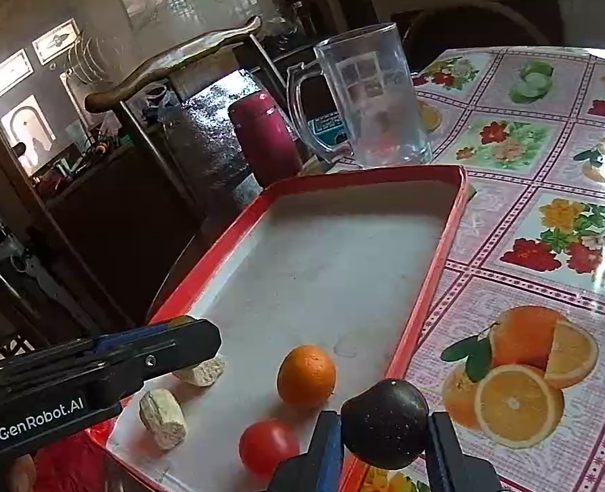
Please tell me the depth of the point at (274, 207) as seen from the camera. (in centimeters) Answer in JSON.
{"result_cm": 43.2}
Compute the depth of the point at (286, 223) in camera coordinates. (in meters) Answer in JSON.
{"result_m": 0.410}
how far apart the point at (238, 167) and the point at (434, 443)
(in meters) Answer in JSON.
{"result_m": 0.785}
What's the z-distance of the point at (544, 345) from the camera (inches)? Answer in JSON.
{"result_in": 7.6}
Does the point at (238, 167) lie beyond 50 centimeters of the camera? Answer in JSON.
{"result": true}
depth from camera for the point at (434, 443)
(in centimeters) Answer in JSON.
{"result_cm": 9.3}
